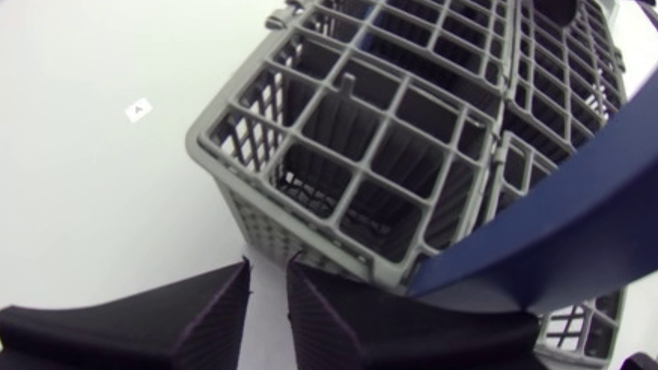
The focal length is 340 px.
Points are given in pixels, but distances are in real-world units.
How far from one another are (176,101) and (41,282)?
0.534 ft

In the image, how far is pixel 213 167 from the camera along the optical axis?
101 millimetres

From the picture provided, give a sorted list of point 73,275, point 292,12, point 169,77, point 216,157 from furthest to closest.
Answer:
point 169,77 → point 73,275 → point 292,12 → point 216,157

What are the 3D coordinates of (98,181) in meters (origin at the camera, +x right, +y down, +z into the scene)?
(-0.154, -0.002, 0.192)

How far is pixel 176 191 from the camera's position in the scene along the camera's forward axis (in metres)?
0.197

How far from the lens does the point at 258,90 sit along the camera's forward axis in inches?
4.60

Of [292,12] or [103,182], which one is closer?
[292,12]

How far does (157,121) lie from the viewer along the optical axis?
21.4cm

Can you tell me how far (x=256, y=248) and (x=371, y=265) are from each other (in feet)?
0.347

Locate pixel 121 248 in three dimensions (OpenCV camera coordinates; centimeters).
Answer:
(-12.6, 4.1, 17.9)

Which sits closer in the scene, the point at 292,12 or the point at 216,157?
the point at 216,157

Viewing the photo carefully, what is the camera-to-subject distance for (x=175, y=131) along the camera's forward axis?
213 mm

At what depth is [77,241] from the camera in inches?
6.87

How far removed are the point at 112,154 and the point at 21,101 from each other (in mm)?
133

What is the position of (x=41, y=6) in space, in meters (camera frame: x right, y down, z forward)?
(-0.329, -0.217, 0.254)

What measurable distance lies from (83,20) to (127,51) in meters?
0.092

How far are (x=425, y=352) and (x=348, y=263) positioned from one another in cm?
5.7

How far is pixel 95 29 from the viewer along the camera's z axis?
0.244 meters

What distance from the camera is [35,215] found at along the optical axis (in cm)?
17.4

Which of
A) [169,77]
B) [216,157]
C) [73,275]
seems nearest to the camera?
[216,157]

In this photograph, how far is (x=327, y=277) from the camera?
0.084 m

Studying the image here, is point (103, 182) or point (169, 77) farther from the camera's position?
point (169, 77)

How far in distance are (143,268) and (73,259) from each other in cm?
5.3
